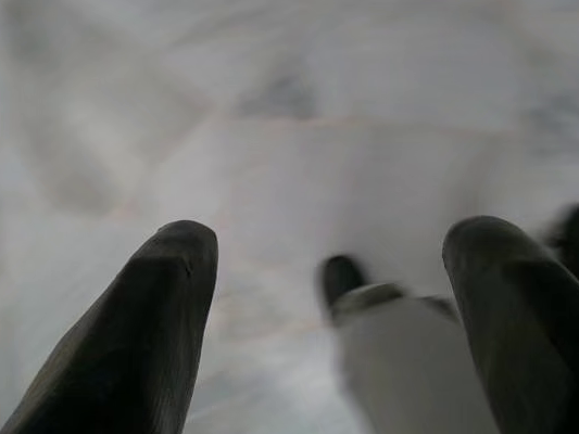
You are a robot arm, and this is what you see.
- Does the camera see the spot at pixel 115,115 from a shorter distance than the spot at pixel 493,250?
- No
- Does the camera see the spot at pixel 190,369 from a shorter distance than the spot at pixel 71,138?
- Yes
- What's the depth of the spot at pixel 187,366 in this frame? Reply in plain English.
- It's about 7.7 cm away.
